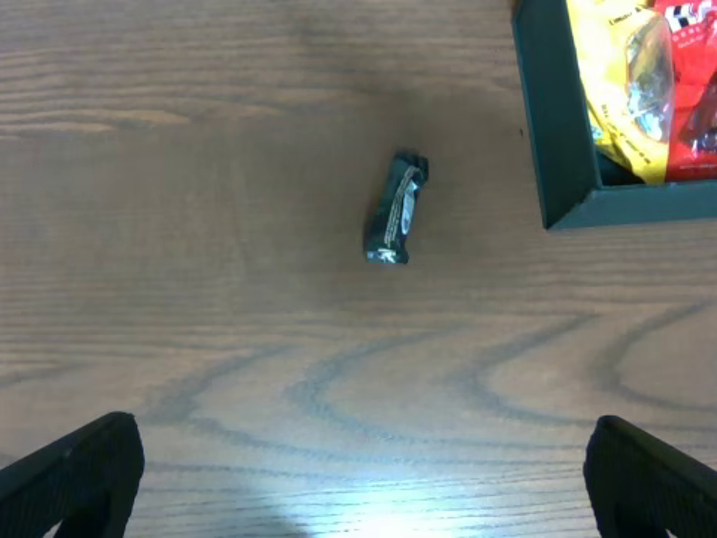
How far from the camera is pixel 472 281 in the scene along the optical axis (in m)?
0.35

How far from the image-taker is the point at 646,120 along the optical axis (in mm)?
315

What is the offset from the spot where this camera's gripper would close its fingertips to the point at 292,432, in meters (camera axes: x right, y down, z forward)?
(-0.044, 0.077, 0.233)

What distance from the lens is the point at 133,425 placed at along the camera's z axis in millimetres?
94

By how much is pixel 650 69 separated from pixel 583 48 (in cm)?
4.5

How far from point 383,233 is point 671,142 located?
0.696 feet

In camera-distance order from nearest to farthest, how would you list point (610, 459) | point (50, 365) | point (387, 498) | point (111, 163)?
point (610, 459) < point (387, 498) < point (50, 365) < point (111, 163)

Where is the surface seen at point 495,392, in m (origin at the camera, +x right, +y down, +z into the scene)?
(0.093, 0.084, 0.331)

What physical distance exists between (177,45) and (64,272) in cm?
20.1

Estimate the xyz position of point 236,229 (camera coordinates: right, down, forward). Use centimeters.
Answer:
(-9.0, -2.9, 36.0)

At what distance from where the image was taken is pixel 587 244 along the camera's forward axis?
35.1 cm

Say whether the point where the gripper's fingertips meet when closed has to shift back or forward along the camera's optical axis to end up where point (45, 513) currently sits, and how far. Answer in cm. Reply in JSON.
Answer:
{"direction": "back", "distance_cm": 2.6}

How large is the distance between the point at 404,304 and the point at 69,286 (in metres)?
0.24

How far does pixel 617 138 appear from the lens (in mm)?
318

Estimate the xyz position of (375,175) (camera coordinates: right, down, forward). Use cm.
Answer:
(1.3, -7.0, 36.6)

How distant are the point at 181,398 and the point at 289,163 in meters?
0.19

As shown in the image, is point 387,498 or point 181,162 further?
point 181,162

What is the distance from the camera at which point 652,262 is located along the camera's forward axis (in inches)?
13.66

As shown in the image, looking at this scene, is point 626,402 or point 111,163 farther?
point 111,163

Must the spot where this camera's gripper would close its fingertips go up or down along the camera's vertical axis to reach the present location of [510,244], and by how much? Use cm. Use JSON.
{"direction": "up", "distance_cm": 5.2}

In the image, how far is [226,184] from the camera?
367mm

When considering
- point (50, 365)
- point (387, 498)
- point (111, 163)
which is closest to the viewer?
point (387, 498)

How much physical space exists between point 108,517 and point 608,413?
0.33 m

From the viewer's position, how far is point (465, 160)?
36.7 centimetres

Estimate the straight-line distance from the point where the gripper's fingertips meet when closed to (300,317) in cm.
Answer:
25.3

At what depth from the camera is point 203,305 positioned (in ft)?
1.14

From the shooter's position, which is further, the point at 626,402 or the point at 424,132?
the point at 424,132
